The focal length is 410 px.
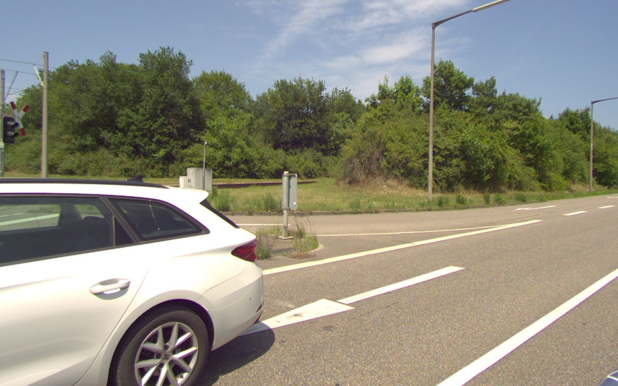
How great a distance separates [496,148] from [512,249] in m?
21.5

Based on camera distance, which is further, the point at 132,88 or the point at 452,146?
the point at 132,88

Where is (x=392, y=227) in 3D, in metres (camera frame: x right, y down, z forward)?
(2.42, 0.96, 12.23)

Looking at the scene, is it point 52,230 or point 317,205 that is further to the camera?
point 317,205

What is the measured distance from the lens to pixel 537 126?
1402 inches

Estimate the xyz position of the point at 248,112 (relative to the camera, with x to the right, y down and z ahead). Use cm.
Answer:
(-830, -1053, 5542)

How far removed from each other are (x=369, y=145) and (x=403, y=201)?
9152mm

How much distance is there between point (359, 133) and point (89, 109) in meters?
28.4

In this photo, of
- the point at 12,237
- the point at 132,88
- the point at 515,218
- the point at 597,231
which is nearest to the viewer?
the point at 12,237

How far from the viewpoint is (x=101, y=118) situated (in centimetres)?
4291

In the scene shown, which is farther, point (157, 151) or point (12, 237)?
point (157, 151)

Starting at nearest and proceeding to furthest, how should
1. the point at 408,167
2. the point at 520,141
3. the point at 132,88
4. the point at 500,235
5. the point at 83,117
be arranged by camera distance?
the point at 500,235, the point at 408,167, the point at 520,141, the point at 83,117, the point at 132,88

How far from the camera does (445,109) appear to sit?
109 ft

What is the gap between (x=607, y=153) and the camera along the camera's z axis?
2092 inches

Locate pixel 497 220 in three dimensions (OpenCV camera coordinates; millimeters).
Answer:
(6495, 897, 14631)

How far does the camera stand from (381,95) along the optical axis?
35131 millimetres

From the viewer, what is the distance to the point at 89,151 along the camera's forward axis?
129ft

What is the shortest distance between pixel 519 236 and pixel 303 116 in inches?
1798

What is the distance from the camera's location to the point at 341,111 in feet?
197

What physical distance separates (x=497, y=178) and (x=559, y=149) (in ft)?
47.0

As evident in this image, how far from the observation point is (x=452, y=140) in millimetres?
27107

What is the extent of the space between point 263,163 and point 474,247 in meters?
38.1

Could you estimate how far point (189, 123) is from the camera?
1730 inches
